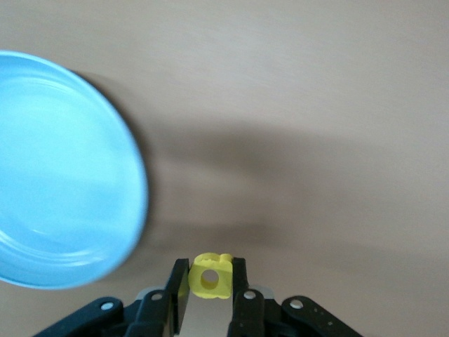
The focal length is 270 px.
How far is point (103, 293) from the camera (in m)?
0.27
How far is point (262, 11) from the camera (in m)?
0.20
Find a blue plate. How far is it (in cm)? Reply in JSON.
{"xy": [74, 186], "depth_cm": 24.0}
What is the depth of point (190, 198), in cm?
24.2
